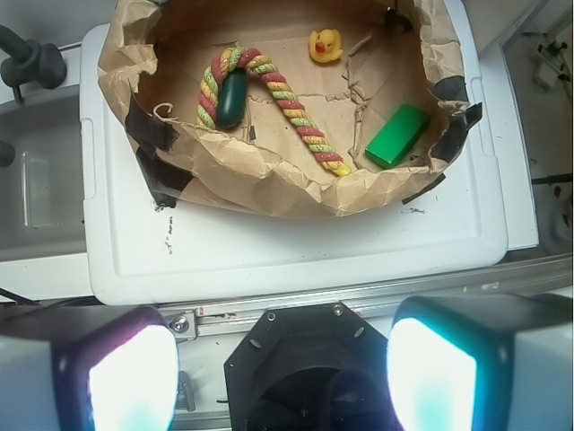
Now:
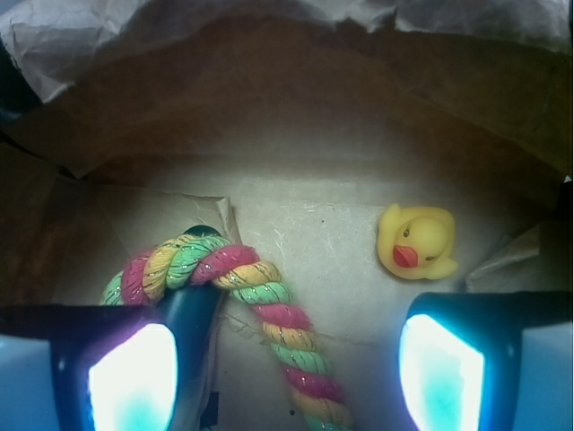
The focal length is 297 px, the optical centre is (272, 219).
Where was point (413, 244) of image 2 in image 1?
[322, 40]
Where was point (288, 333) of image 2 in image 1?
[279, 84]
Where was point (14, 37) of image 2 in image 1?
out of view
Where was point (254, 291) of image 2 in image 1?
[264, 66]
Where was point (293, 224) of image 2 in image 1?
[271, 50]
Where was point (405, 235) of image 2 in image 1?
[318, 38]
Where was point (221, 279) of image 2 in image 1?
[250, 62]
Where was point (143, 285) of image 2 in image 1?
[221, 67]
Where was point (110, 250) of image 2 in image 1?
[183, 79]
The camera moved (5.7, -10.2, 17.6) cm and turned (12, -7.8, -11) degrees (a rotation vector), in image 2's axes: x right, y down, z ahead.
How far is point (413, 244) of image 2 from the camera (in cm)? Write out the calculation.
Match in image 1: (322, 40)
Lens distortion: too large to triangulate
Estimated depth ≈ 10.8 cm
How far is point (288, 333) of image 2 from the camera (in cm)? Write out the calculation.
Match in image 1: (279, 84)
Lens distortion: small
Without the rotation = (279, 84) rotated by (-12, 7.8, 11) degrees = (337, 159)
Disparity in y = 159 - 333 = -174 px
Pixels from centre = 159 - 219 = -60 px
Depth = (focal length × move down - pixels from centre × move ahead) / disparity = (297 × (-10.2) - (-60) × 17.6) / (-174) = (-3029.4 - (-1056)) / (-174) = -1973.4 / (-174) = 11.3 cm
